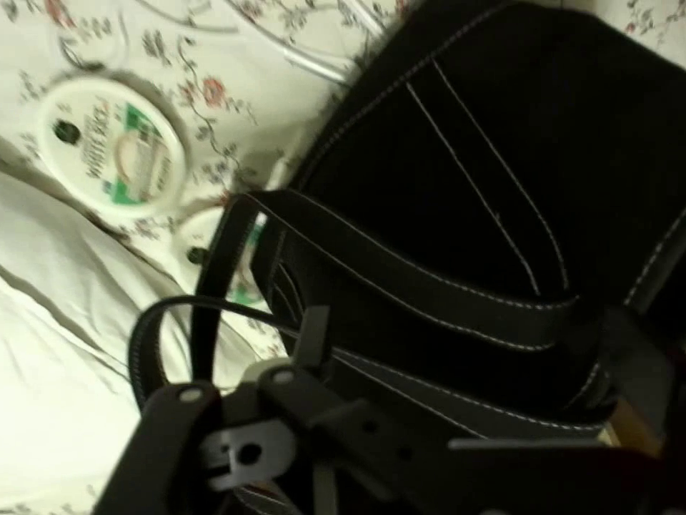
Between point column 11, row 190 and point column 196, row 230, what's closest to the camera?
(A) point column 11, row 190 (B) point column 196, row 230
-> A
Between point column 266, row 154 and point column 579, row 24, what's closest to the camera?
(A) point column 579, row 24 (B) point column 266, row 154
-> A
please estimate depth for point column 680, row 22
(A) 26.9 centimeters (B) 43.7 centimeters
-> B
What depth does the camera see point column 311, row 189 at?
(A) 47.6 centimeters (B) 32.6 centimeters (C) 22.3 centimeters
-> A
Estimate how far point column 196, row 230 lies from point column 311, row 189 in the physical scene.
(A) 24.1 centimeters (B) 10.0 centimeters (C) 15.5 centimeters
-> C
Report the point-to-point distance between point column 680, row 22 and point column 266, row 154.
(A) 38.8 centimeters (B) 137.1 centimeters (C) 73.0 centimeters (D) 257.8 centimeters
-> A
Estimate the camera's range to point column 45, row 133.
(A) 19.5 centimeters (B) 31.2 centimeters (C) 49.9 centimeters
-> C
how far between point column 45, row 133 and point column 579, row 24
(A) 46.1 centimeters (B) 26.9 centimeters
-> A
